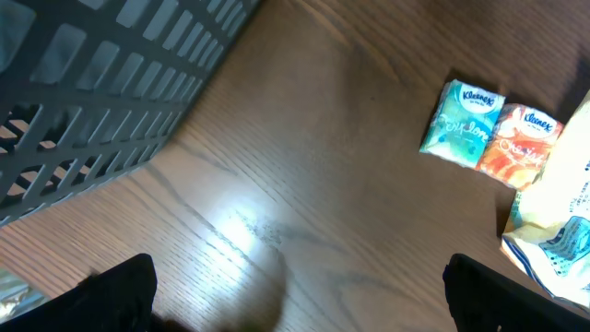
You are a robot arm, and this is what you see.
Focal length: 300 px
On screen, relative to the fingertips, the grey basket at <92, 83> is higher.
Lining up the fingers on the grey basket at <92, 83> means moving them 103 mm to the left and 44 mm up.
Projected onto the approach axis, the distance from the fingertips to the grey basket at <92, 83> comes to 84 mm.
